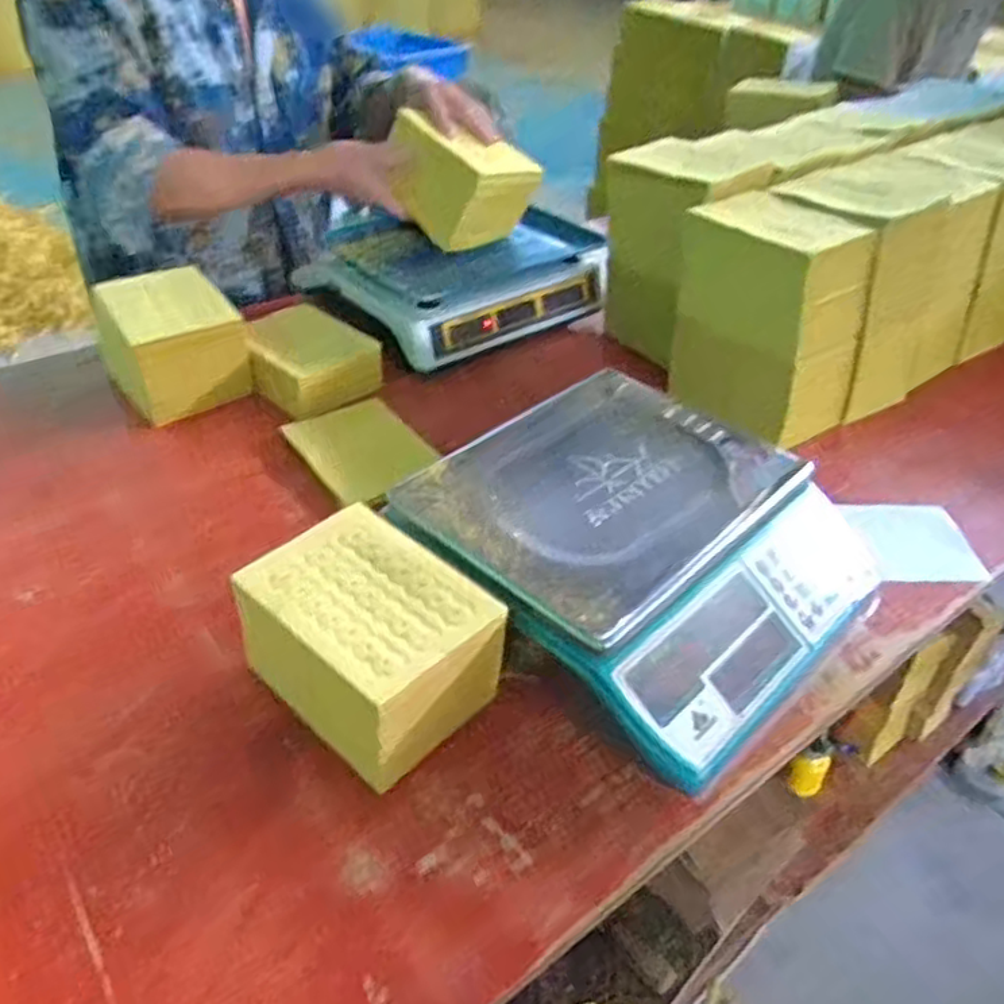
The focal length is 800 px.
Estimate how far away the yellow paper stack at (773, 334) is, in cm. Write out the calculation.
Edge pixels: (786, 200), (747, 431)
Actual span ≈ 26.1 cm
Span in the image = sqrt((786 - 747)^2 + (431 - 200)^2) = 234 px
Distance = focal length * actual span / span in the image = 800 * 26.1 / 234 = 89.2 cm
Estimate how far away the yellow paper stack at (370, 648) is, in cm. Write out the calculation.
Edge pixels: (281, 545), (463, 725)
Actual span ≈ 18.7 cm
Span in the image = sqrt((463 - 281)^2 + (725 - 545)^2) = 256 px
Distance = focal length * actual span / span in the image = 800 * 18.7 / 256 = 58.4 cm
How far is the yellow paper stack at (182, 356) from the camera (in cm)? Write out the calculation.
Edge pixels: (152, 272), (188, 418)
Actual span ≈ 17.1 cm
Span in the image = sqrt((188 - 152)^2 + (418 - 272)^2) = 150 px
Distance = focal length * actual span / span in the image = 800 * 17.1 / 150 = 91.2 cm
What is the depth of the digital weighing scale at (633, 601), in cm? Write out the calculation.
Edge pixels: (422, 470), (731, 763)
Actual span ≈ 35.2 cm
Span in the image = sqrt((731 - 422)^2 + (763 - 470)^2) = 426 px
Distance = focal length * actual span / span in the image = 800 * 35.2 / 426 = 66.1 cm
